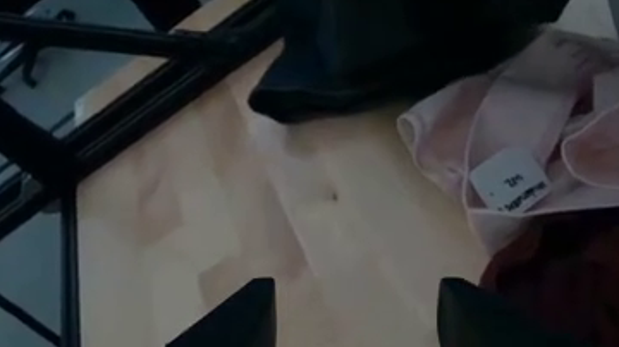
> Along the viewing direction, how far away is pixel 226,282? I need it in centimetres. Roughly is fine.
41
> How far are pixel 47,81 and pixel 380,224 from each other? I need it in centimetres. Roughly is fine.
328
> Let me check the distance from pixel 162,222 to pixel 224,59. I need it in centimetres. Roughly is fine.
19
